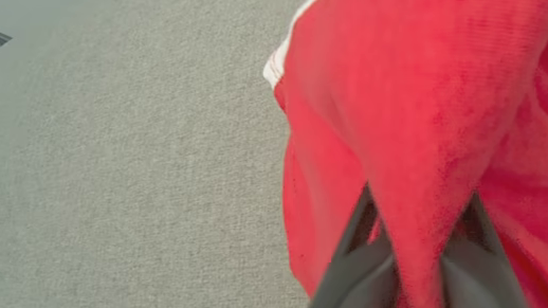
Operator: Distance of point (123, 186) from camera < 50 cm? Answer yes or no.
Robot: Yes.
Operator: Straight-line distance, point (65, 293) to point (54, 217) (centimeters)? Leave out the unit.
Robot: 6.1
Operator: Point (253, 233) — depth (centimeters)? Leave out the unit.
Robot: 26.8
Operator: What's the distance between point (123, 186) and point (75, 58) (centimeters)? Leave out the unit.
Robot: 17.3
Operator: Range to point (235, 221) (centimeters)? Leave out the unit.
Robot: 27.9
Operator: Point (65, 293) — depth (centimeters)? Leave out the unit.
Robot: 35.7
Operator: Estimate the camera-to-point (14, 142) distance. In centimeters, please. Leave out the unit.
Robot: 48.5
